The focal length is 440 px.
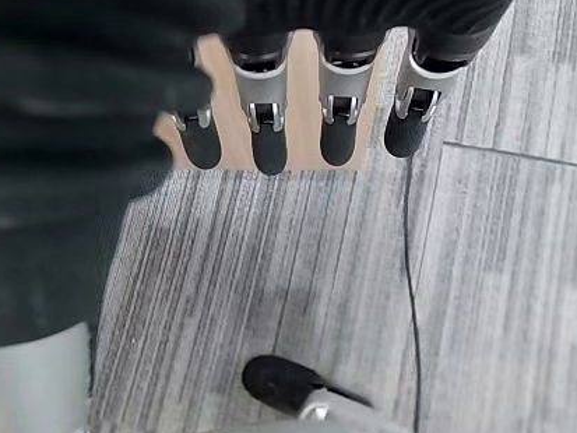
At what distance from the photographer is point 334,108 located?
0.589 feet

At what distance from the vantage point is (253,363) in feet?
1.91

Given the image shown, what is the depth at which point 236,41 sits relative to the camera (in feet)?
0.42

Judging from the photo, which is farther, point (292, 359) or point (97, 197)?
point (292, 359)

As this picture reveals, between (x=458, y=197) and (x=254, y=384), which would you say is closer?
(x=254, y=384)

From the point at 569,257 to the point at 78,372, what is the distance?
688 mm

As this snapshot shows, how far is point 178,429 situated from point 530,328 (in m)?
0.49

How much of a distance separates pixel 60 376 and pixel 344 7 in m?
0.08

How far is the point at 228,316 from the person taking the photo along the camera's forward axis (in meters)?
0.60

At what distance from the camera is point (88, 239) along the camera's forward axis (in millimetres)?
63

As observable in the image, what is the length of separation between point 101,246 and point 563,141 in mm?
730

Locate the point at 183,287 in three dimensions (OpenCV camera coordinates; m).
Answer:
(-0.151, 0.101, 0.614)

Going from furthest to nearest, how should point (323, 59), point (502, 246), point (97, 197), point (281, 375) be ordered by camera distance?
point (502, 246), point (281, 375), point (323, 59), point (97, 197)

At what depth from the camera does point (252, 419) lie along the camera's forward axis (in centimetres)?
57.3

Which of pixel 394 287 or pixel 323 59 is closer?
pixel 323 59

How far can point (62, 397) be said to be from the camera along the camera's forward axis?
7.2cm

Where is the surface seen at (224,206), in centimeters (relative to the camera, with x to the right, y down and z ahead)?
(-9.5, -1.5, 64.1)

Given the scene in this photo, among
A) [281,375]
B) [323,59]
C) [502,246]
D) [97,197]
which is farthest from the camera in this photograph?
[502,246]

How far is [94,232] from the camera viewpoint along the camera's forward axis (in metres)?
0.06

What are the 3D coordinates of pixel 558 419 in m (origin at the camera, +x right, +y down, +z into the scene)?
(0.345, 0.262, 0.575)

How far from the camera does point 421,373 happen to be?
0.59 meters

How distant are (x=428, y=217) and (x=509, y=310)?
0.534 ft

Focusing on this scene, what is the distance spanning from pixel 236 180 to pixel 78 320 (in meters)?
0.58
